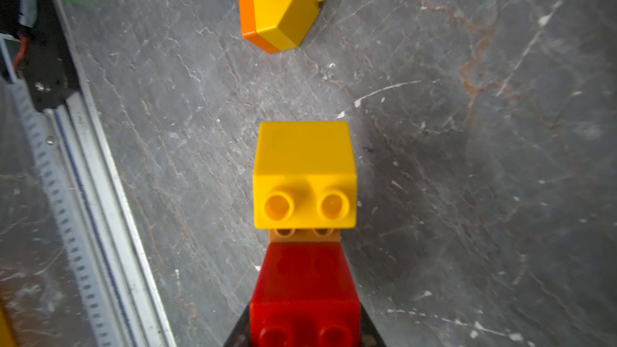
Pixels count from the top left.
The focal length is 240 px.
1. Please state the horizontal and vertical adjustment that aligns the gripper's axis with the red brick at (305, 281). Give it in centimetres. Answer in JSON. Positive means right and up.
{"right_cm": -0.2, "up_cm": 2.5}
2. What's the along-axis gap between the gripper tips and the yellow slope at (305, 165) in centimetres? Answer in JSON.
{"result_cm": 1.2}
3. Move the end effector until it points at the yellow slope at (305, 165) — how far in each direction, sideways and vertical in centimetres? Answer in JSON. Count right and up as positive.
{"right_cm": -0.2, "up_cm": 5.3}
